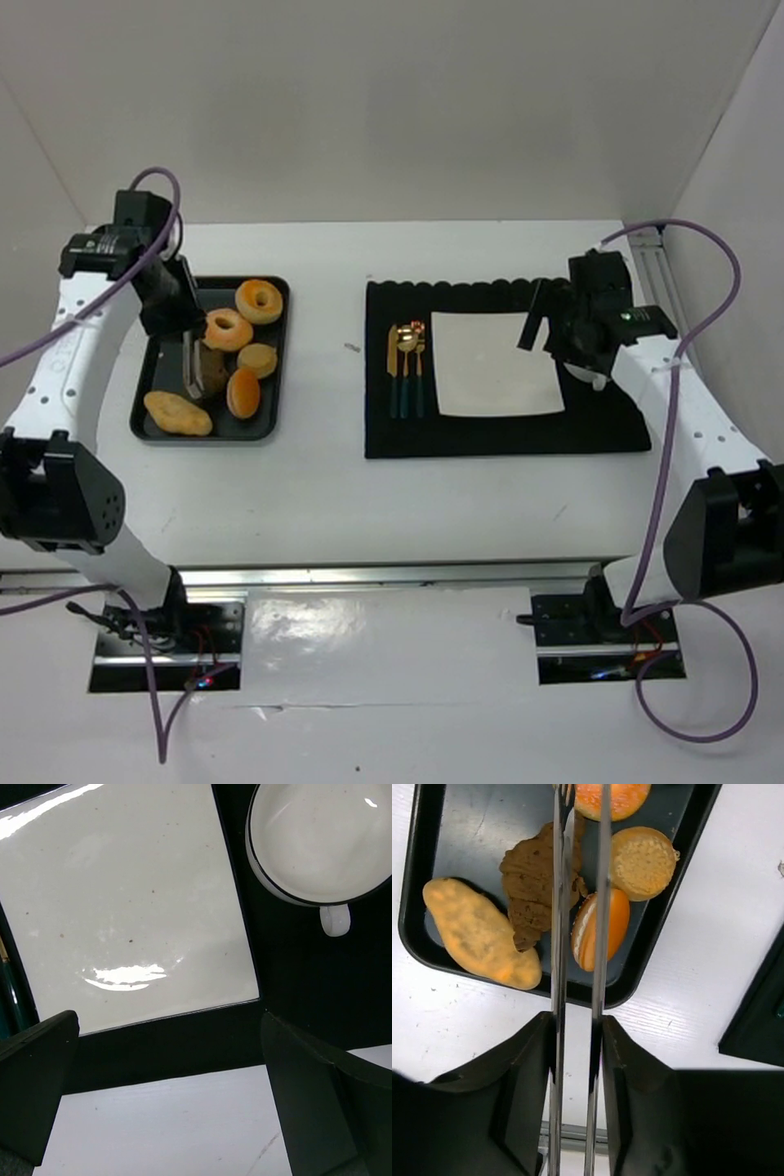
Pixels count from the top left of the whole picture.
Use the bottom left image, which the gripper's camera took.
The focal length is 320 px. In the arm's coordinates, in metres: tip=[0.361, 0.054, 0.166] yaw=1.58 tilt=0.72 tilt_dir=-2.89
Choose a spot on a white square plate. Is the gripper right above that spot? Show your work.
White square plate: pixel (116, 905)
Spot straight below the gripper: (206, 973)
Offset right in the picture ~ -0.082 m
Offset up in the picture ~ 0.057 m
Picture right, in the arm's axes = (cos(yaw), sin(yaw)) = (cos(1.58), sin(1.58)) = (-0.009, 1.000)
Picture up, in the arm's axes = (-sin(yaw), cos(yaw)) = (-1.000, -0.009)
Move = offset right * picture right + offset up * picture up = -0.082 * (-0.009, 1.000) + 0.057 * (-1.000, -0.009) = (-0.056, -0.083) m
New position = tip + move = (0.361, 0.054) + (-0.056, -0.083) = (0.305, -0.029) m
Distance to move = sqrt((-0.056)**2 + (-0.083)**2) = 0.100 m
Lined up (within 0.02 m)? 0.100 >= 0.02, so no
